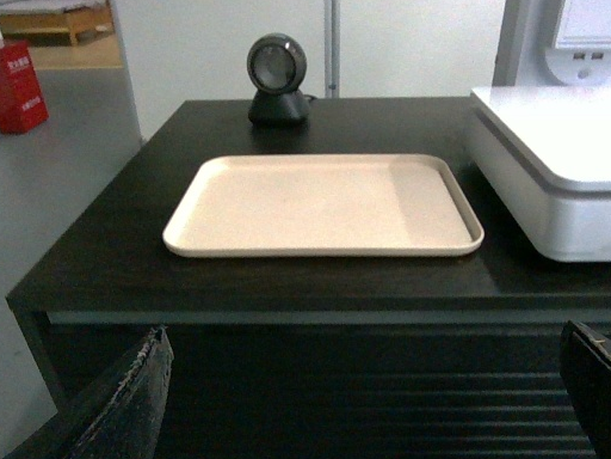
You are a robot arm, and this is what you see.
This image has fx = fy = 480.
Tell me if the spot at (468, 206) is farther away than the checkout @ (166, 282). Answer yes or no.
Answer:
Yes
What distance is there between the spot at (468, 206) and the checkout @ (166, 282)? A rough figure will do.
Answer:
The 3D distance between the spot at (468, 206) and the checkout @ (166, 282) comes to 303 millimetres.
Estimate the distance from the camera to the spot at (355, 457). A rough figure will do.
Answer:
The depth of the spot at (355, 457) is 478 millimetres.
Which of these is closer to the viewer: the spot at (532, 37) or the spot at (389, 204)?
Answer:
Measured from the camera, the closer of the spot at (532, 37) and the spot at (389, 204) is the spot at (389, 204).
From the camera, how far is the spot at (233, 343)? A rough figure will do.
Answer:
In camera coordinates, the spot at (233, 343) has a depth of 420 millimetres.
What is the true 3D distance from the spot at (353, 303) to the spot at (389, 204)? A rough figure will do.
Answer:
The distance of the spot at (353, 303) from the spot at (389, 204) is about 163 millimetres.
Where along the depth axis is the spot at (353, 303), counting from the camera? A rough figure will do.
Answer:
The spot at (353, 303) appears at a camera distance of 394 millimetres.
